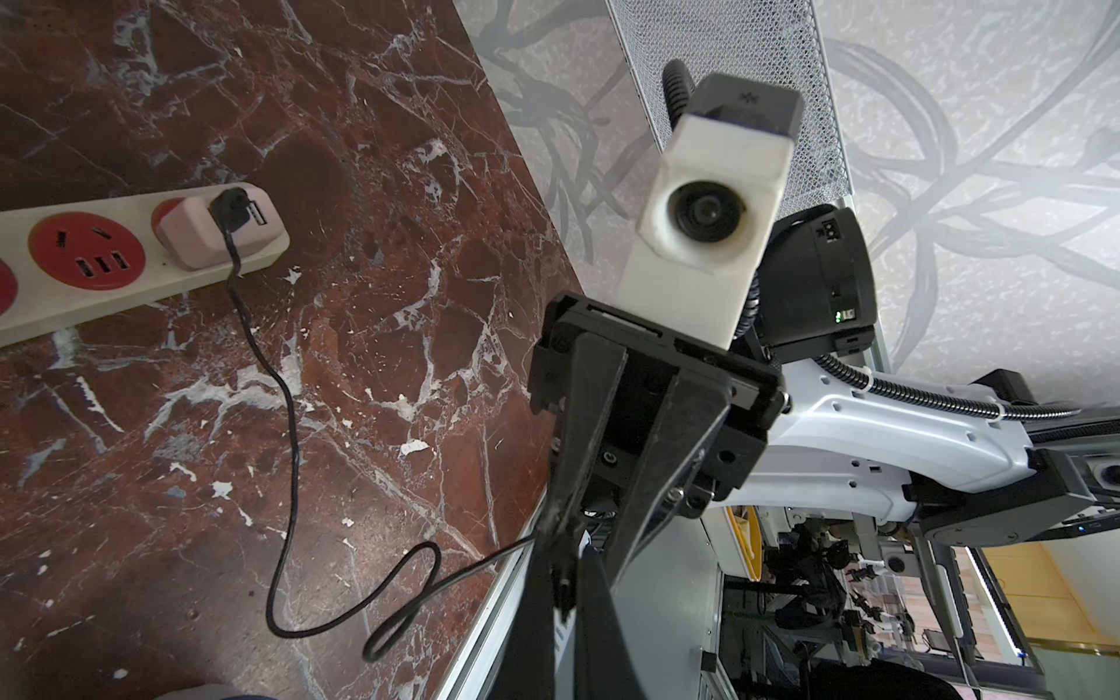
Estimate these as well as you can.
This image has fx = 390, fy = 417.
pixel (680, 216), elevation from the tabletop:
28 cm.
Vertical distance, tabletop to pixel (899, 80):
45 cm.
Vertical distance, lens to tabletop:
31 cm.
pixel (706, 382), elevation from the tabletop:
27 cm.
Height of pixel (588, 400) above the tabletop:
24 cm.
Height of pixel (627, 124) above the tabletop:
14 cm.
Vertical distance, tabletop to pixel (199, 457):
0 cm.
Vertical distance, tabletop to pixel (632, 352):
25 cm.
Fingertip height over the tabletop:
24 cm.
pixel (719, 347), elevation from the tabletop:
27 cm.
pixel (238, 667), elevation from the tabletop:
0 cm.
